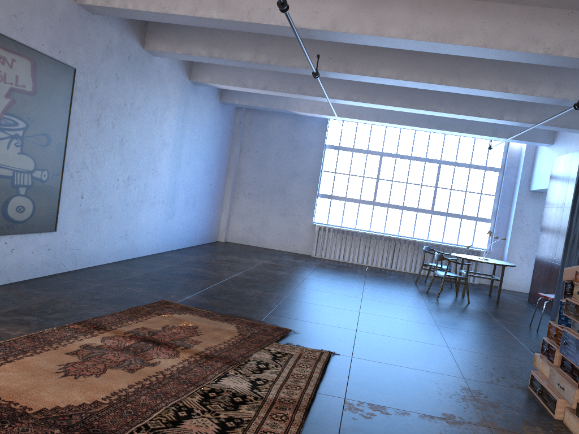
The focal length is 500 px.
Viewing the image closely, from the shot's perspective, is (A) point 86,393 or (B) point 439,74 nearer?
(A) point 86,393

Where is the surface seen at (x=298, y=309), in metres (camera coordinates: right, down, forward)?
(-0.17, 1.10, 6.72)

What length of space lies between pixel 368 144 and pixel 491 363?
8.54m

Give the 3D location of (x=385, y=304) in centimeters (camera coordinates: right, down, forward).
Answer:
(120, 123, 803)

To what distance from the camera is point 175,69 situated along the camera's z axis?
30.5 ft

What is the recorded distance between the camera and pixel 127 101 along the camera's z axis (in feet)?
25.6

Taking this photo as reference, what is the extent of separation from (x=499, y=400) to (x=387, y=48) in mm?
5290

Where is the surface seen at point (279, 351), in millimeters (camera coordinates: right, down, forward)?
(-302, 1175, 4770)

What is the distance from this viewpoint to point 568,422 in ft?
13.1

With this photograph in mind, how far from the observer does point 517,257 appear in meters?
12.4

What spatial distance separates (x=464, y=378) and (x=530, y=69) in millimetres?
4805

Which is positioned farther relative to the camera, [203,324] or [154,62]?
[154,62]

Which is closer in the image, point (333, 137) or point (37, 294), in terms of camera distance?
point (37, 294)

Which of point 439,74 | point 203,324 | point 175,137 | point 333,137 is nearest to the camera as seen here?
point 203,324

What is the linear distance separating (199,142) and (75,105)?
4588 millimetres

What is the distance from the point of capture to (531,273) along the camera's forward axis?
40.4ft

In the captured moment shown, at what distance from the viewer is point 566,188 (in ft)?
31.9

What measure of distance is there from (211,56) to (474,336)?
5744 millimetres

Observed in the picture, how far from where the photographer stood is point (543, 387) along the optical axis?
4493mm

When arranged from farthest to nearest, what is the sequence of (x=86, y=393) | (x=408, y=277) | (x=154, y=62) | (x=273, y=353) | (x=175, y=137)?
(x=408, y=277) → (x=175, y=137) → (x=154, y=62) → (x=273, y=353) → (x=86, y=393)

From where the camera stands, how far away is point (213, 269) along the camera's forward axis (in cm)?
887

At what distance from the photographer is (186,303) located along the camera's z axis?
6.17 metres

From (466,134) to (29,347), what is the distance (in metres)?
9.91
